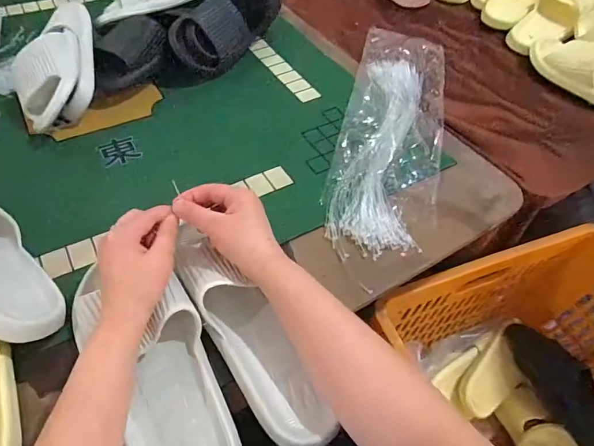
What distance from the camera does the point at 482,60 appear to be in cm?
91.2

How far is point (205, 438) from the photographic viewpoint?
382 mm

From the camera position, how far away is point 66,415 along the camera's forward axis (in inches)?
12.17

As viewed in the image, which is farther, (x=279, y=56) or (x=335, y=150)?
(x=279, y=56)

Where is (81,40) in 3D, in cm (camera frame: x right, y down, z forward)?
(-35.3, -29.8, 65.4)

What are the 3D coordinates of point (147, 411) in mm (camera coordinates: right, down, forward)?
(-142, 178, 391)

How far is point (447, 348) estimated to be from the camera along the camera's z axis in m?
0.943

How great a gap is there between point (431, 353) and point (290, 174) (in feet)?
1.857

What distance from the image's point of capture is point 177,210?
44.2cm

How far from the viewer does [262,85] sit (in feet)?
2.476

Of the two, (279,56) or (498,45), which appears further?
(498,45)

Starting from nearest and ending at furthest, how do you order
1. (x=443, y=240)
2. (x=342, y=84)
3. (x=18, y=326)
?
(x=18, y=326)
(x=443, y=240)
(x=342, y=84)

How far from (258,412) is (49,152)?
500mm

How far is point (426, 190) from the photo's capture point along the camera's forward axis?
607mm

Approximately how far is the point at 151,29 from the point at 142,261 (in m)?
0.480

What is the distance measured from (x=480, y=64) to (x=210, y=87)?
572mm

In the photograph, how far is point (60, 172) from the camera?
59.4cm

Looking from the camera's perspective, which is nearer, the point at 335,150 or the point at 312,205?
the point at 312,205

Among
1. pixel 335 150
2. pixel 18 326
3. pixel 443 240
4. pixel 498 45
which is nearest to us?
pixel 18 326

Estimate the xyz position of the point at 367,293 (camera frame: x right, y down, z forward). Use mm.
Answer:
(82, 83, 508)

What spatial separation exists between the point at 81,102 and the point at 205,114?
197 millimetres

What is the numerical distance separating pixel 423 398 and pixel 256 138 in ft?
1.537

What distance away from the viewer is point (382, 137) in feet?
2.157
